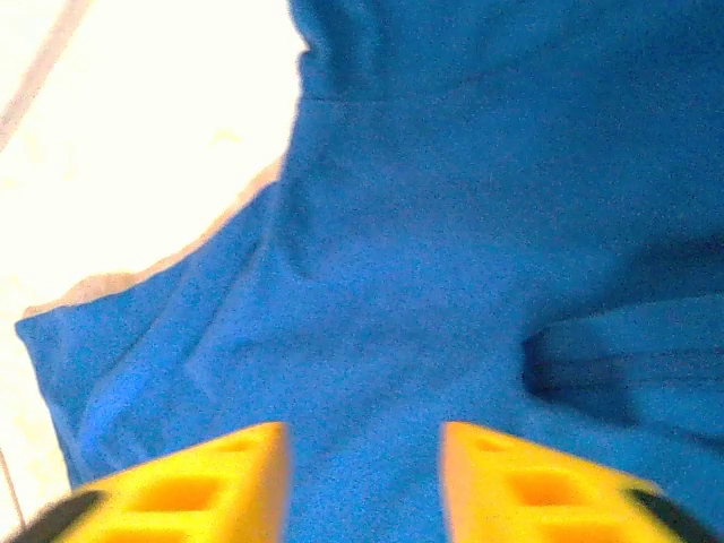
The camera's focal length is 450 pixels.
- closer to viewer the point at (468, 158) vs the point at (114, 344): The point at (468, 158)
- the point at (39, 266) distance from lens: 14 in
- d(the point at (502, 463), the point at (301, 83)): 6 in
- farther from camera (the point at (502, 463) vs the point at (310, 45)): The point at (310, 45)
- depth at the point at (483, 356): 6 in
